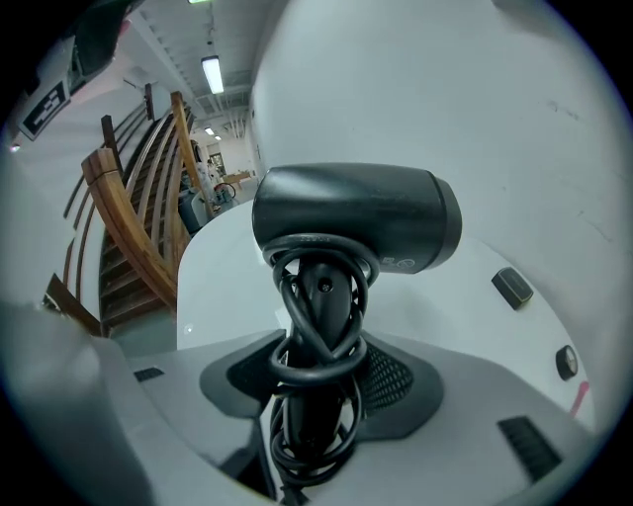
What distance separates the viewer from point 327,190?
77mm

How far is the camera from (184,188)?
6.619 feet

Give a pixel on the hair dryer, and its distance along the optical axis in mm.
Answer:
(355,219), 78 mm

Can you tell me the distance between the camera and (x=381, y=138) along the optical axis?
0.366m

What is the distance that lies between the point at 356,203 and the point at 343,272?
4.0 cm

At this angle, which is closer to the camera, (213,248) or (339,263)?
(339,263)

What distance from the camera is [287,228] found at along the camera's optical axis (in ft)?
0.277

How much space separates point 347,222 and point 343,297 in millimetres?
43

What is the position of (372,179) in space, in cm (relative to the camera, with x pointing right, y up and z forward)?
(3.0, 4.0, 7.4)

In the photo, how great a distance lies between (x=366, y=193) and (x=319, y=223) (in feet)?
0.099

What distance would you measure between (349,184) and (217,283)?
251 mm

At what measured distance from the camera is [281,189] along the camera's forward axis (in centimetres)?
8.0

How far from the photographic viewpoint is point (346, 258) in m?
0.084

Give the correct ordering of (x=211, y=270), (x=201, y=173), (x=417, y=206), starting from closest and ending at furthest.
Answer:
(x=417, y=206), (x=211, y=270), (x=201, y=173)

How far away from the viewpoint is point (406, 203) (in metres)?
0.071

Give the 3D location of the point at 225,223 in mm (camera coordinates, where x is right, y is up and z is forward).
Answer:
(-255, 80, 370)

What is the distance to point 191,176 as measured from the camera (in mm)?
2023

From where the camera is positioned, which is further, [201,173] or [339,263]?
[201,173]
